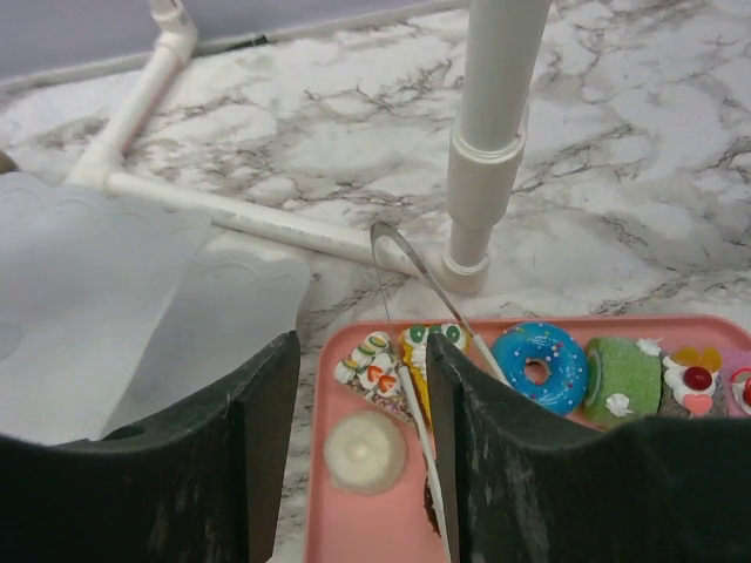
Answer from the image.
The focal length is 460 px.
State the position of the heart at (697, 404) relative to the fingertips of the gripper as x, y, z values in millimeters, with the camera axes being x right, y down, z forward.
(188, 49, 110)
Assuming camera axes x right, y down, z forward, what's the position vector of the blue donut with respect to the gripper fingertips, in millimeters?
(114, 19, 157)
